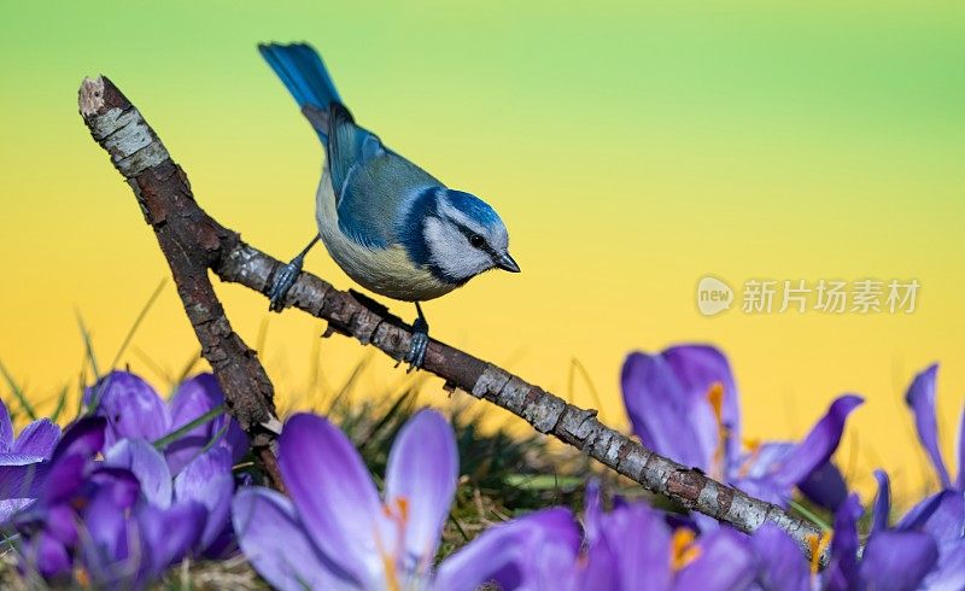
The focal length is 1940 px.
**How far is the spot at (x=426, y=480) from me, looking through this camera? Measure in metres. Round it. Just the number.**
0.47

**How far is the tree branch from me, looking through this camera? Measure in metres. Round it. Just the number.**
0.59

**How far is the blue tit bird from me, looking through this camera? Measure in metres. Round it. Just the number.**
0.65

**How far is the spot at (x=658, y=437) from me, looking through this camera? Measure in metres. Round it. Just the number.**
0.59

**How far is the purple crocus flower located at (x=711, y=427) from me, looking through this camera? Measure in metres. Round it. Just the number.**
0.61

